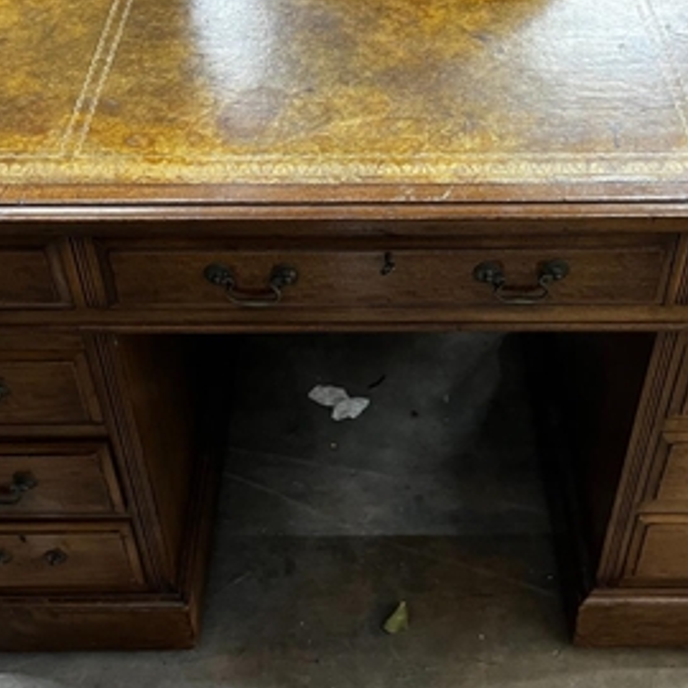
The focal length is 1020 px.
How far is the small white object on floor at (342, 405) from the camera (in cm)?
212.9
